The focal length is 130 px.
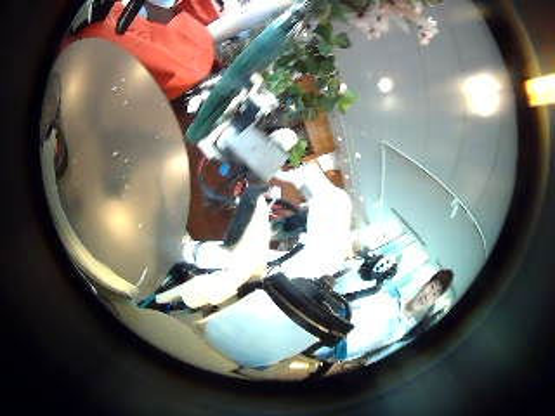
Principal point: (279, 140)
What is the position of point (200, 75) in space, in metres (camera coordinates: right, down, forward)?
(-1.023, -0.845, 1.415)

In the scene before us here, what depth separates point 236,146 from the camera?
15.2cm

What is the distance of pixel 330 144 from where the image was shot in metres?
7.078

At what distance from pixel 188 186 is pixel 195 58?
1720 millimetres

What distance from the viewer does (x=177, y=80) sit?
0.999 m

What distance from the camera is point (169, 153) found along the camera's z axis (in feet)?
1.469

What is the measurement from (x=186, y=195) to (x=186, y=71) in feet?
4.506

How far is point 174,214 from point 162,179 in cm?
13.9

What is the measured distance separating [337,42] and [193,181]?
2.298m

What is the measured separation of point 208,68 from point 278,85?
4.698 feet

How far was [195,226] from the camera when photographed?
1.034 m

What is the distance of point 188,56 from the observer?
1.208 m

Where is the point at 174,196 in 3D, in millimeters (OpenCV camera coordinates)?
(-414, 219, 399)

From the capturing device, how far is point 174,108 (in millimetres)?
1303

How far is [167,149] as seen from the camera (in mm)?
444

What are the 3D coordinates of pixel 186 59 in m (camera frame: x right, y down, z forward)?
(-1.105, -0.962, 1.175)

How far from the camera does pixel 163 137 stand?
17.39 inches
